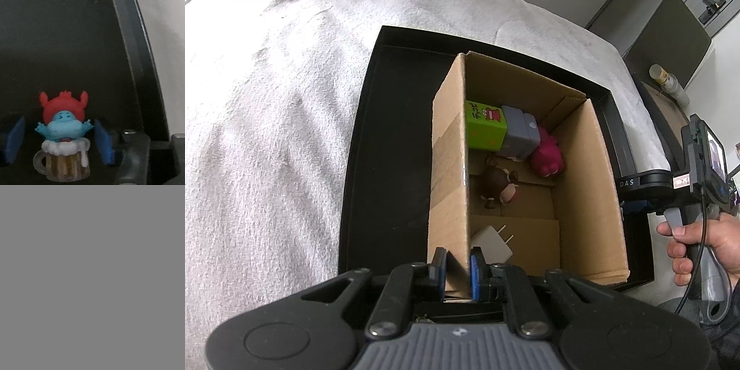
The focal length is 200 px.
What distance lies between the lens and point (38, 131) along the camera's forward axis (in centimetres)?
12.9

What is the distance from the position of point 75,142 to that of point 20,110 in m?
0.048

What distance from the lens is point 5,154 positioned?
0.084 m

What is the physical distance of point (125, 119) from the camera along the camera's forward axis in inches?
6.09

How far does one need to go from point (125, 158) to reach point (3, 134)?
6.2cm

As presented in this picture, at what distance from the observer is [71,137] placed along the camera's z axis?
0.128 meters

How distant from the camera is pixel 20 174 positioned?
143mm

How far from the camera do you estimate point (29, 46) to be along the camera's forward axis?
0.458 ft

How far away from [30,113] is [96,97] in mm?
51

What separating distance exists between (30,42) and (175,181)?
5.12 inches

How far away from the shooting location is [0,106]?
0.136 m

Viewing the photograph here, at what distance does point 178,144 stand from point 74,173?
7.0 centimetres

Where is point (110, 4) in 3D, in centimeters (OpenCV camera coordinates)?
(1.6, -7.1, 15.1)

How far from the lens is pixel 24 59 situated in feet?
0.456

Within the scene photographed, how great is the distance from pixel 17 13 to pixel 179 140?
143mm

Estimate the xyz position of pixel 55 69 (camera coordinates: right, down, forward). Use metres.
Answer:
(-0.028, -0.017, 0.144)

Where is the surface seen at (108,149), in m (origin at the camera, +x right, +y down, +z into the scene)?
(0.009, 0.030, 0.100)

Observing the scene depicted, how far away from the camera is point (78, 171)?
0.126 meters
